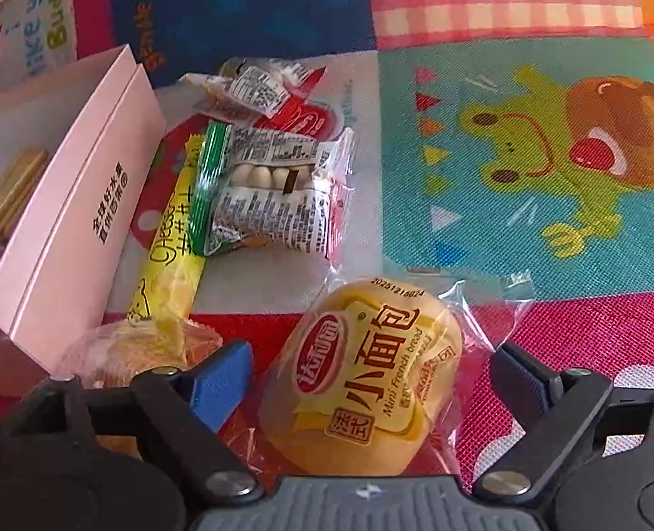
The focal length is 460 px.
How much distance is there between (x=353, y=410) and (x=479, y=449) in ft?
0.182

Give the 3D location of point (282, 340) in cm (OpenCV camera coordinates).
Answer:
(-1.8, 3.0, 18.5)

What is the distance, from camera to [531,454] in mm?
63

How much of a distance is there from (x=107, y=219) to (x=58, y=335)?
7.0cm

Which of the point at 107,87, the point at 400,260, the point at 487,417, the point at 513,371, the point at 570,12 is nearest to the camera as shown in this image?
the point at 513,371

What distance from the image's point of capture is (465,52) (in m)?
0.269

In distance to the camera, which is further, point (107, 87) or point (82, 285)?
point (107, 87)

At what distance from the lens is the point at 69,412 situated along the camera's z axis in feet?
0.243

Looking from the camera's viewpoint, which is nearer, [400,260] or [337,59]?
[400,260]

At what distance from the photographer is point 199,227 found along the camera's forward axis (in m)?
0.209

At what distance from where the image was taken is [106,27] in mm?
305

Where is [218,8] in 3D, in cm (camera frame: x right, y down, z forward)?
(-7.9, -17.8, 28.9)

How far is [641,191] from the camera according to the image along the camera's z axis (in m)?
0.194

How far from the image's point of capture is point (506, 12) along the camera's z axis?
26.2 centimetres

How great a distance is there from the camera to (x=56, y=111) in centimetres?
27.0

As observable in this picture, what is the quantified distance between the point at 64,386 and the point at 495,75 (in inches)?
10.67

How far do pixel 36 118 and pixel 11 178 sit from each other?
0.149 feet

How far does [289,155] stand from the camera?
8.38 inches

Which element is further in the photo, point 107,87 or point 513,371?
point 107,87

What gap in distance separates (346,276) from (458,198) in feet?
0.217

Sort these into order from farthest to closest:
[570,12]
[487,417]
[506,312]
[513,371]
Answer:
1. [570,12]
2. [506,312]
3. [487,417]
4. [513,371]

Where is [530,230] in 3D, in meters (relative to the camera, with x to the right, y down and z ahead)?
(0.090, -0.015, 0.195)

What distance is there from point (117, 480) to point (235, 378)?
2.34 inches
